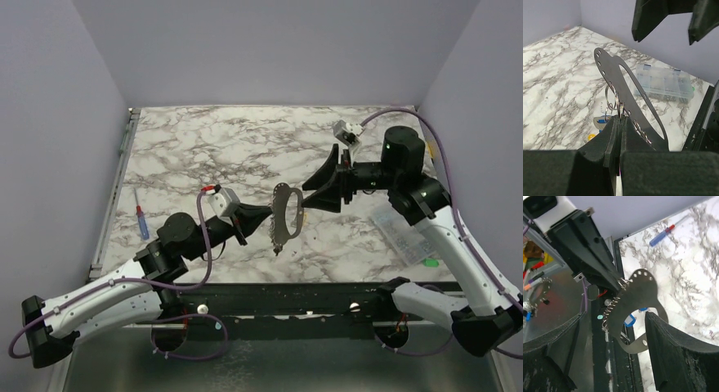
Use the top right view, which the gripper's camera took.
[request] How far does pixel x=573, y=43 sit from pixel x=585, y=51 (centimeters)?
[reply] I'd say 8 cm.
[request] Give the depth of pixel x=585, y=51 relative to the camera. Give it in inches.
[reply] It's about 30 in away.
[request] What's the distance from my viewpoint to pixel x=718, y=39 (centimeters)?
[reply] Roughly 63 cm.
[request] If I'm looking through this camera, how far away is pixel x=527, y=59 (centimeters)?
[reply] Depth: 67 cm.
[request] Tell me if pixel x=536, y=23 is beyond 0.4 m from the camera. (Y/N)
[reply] Y
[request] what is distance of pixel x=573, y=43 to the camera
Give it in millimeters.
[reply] I'd estimate 793 mm.
